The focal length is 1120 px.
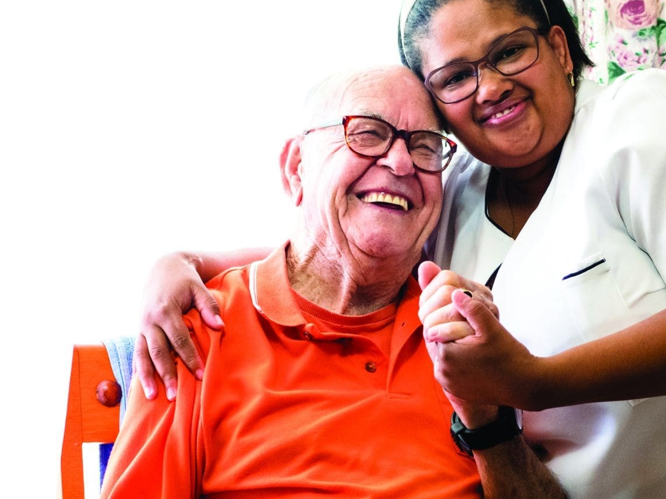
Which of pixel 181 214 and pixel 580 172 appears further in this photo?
pixel 181 214

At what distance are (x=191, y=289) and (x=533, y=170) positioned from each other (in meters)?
0.49

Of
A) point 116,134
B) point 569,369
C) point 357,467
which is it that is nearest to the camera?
point 569,369

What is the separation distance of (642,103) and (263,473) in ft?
2.16

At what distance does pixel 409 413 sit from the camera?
1.43 metres

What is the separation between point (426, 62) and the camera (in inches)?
59.4

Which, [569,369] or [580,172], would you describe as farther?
[580,172]

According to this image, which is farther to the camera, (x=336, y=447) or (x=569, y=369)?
(x=336, y=447)

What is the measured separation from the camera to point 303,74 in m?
2.01

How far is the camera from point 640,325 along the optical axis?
119cm

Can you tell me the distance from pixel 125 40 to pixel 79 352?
0.58 metres

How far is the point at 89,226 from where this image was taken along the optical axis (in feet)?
5.95

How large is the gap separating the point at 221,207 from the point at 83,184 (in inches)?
9.4

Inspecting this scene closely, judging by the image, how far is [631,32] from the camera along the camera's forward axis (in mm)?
2198

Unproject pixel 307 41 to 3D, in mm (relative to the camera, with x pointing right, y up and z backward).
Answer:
(-44, 370, -2024)

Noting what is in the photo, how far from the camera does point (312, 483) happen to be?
4.45 feet

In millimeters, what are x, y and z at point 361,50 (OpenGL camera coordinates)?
(55, 365, -2072)

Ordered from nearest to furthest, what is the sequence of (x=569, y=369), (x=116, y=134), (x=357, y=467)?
(x=569, y=369) < (x=357, y=467) < (x=116, y=134)

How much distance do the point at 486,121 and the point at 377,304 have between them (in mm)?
285

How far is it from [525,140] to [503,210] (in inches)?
5.9

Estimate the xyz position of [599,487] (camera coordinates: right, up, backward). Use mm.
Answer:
(335, -299, -1373)

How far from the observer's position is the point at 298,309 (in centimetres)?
148

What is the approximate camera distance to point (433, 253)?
165cm
